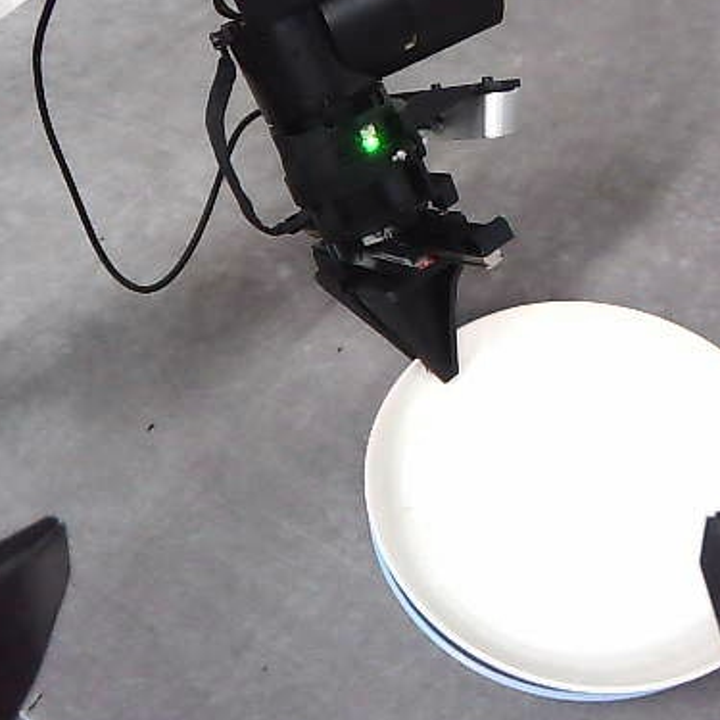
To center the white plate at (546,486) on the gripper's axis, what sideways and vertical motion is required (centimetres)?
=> Go 8.3 centimetres right and 16.1 centimetres down.
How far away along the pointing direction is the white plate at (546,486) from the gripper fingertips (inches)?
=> Around 11.0 inches to go.
